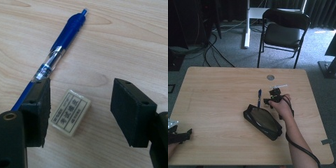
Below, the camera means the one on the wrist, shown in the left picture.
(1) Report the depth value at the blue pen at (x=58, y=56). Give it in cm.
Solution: 14.6 centimeters
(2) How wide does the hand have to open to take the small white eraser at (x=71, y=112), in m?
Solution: 0.021 meters
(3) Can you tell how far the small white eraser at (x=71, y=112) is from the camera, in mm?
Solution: 119 millimeters
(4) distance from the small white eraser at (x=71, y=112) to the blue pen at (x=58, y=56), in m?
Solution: 0.056 meters
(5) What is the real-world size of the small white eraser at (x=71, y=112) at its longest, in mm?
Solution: 31 millimeters
